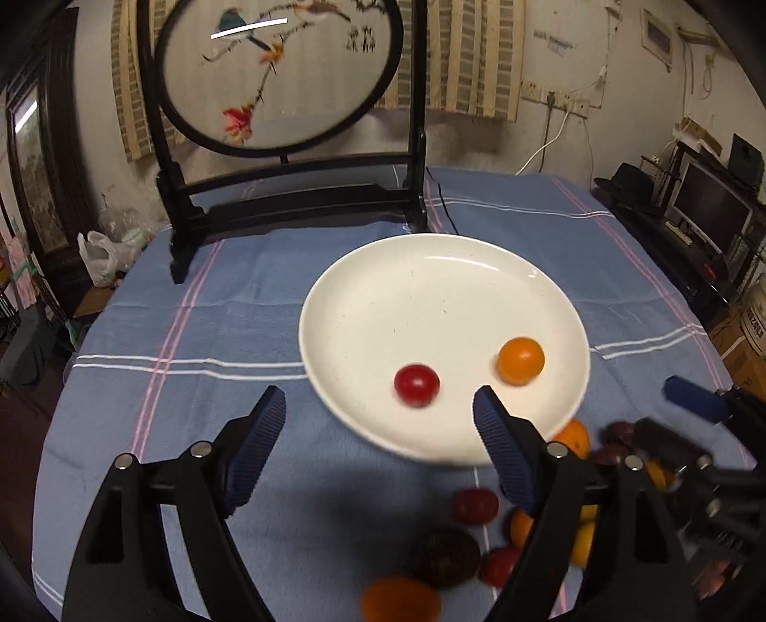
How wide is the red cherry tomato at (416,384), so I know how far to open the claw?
roughly 0.031 m
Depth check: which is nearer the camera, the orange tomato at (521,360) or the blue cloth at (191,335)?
the orange tomato
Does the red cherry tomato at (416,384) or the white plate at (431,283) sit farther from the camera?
the white plate
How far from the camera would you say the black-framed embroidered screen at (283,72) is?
roughly 0.238 m
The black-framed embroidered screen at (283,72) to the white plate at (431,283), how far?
roughly 0.304 m
